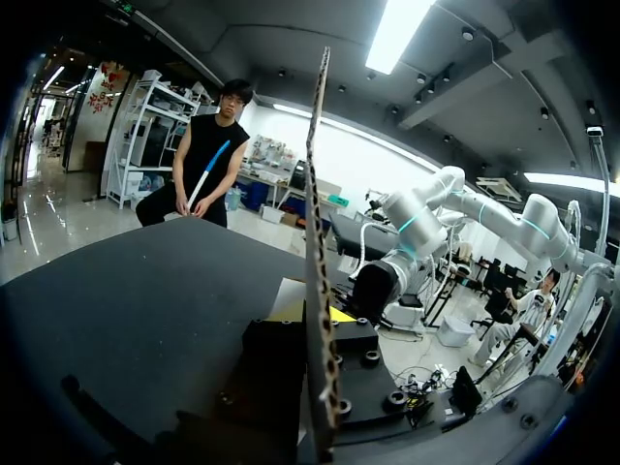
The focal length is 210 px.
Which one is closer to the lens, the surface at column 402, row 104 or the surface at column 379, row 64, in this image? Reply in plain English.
Out of the surface at column 402, row 104 and the surface at column 379, row 64, closest to the camera is the surface at column 379, row 64.
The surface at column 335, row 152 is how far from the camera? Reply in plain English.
Along the camera's viewing axis, the surface at column 335, row 152 is 4.72 metres out.
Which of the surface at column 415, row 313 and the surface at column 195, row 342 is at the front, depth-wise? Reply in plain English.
Comparing the surface at column 415, row 313 and the surface at column 195, row 342, the smaller distance from the camera belongs to the surface at column 195, row 342.
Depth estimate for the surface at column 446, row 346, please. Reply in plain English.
The camera depth at the surface at column 446, row 346 is 1.56 metres.
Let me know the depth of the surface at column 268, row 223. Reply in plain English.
The surface at column 268, row 223 has a depth from the camera of 3.99 metres.
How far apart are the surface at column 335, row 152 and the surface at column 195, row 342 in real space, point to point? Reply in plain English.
The distance of the surface at column 335, row 152 from the surface at column 195, row 342 is about 4.97 metres.
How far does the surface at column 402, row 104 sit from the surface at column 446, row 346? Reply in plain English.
Going straight from the surface at column 446, row 346 to the surface at column 402, row 104 covers 4.40 metres.
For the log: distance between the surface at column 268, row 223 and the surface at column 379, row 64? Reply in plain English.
From the surface at column 268, row 223 to the surface at column 379, row 64 it is 3.32 metres.
